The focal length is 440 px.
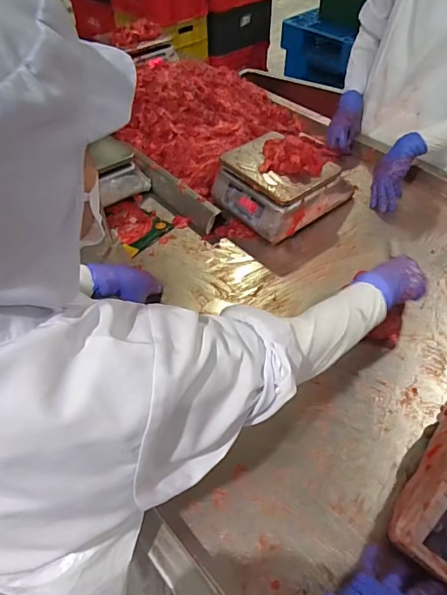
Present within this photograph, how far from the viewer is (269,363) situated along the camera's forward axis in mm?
453

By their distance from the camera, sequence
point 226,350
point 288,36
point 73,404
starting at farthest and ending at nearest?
1. point 288,36
2. point 226,350
3. point 73,404

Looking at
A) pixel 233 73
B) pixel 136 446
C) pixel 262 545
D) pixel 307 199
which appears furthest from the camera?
pixel 233 73

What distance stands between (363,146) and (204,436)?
3.324 ft

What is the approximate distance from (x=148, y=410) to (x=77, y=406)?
54 millimetres

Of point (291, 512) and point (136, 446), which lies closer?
point (136, 446)

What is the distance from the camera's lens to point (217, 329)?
0.425 m

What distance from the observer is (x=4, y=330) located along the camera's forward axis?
30.8 cm

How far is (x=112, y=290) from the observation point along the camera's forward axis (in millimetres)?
735

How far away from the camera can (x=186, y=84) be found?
129.2 centimetres

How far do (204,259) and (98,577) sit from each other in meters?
0.616

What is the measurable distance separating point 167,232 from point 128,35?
880 millimetres

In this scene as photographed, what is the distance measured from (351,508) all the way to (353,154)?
0.935m

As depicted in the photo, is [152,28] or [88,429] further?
[152,28]

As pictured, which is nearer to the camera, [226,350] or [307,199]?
[226,350]

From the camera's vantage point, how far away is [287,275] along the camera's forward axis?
91.3 cm

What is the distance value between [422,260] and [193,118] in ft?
2.324

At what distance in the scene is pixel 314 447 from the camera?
0.673 m

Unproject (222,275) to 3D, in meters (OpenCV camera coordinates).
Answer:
(-0.003, -0.046, 0.919)

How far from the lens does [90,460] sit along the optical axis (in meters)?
0.338

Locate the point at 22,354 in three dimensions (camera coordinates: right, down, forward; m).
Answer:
(-0.139, 0.040, 0.305)

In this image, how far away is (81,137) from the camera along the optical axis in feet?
0.937

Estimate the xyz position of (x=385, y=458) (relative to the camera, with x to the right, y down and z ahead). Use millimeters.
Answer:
(244, 243, 661)
